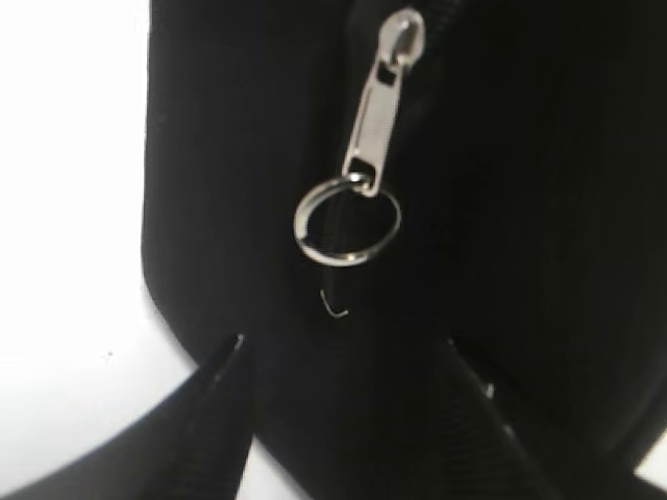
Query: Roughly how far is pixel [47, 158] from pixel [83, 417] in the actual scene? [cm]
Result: ~12.4cm
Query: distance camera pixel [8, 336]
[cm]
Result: Around 17.6cm.
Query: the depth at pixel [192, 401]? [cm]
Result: It's 8.7cm away.
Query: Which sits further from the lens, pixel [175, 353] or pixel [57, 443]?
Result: pixel [175, 353]
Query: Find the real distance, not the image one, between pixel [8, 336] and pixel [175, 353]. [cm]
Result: Approximately 5.5cm.
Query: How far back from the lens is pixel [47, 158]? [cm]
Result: It's about 23.1cm away.
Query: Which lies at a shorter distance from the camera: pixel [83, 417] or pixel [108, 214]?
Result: Closer: pixel [83, 417]
